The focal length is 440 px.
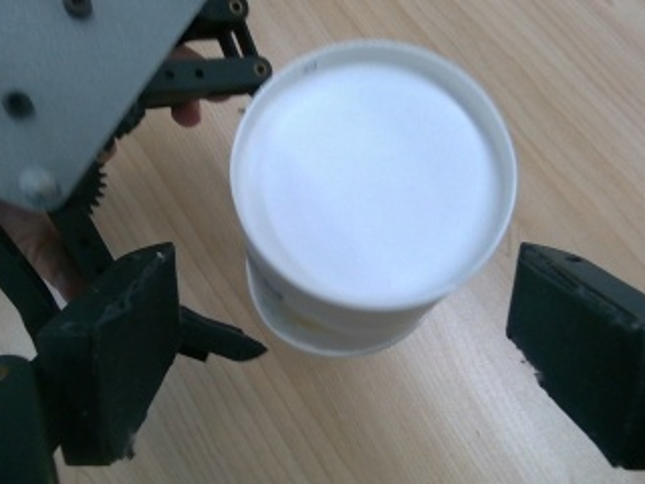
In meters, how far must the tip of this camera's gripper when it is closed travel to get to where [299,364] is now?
0.16

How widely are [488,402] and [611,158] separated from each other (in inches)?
6.75

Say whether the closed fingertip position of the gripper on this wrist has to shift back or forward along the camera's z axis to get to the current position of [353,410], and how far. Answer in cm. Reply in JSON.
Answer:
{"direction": "forward", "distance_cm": 14.0}

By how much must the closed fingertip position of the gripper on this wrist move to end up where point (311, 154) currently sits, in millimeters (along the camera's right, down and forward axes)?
(-7, -29, 2)

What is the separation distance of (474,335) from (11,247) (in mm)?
232

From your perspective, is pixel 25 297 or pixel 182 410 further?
pixel 182 410

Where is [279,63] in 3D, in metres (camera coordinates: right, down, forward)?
(-0.030, -0.124, 0.302)

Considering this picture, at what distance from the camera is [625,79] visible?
293 mm

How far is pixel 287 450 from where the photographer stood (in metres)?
0.25

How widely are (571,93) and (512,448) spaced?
22.4 cm

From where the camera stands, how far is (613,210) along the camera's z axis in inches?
10.82

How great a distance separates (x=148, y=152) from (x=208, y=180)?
0.156ft

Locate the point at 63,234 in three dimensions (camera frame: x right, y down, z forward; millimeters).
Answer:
(-77, -2, 127)

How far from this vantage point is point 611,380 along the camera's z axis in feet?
0.23

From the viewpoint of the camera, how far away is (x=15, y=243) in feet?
0.42

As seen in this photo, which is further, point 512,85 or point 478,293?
point 512,85

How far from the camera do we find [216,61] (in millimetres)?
148

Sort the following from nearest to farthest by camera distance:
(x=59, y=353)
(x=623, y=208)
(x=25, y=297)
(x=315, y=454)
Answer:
(x=59, y=353)
(x=25, y=297)
(x=315, y=454)
(x=623, y=208)

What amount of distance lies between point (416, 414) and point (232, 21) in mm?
219

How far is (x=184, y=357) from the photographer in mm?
260

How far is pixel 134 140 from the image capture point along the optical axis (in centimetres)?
29.2

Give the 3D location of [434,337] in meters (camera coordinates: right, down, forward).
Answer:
(0.065, 0.056, 0.261)

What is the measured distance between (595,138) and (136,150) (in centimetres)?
30.0

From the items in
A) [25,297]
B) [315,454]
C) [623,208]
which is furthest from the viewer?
[623,208]

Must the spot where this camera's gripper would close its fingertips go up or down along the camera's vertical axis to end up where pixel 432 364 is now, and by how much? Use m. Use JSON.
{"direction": "down", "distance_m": 0.065}

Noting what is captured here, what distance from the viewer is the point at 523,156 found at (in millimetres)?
284

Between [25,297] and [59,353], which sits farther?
[25,297]
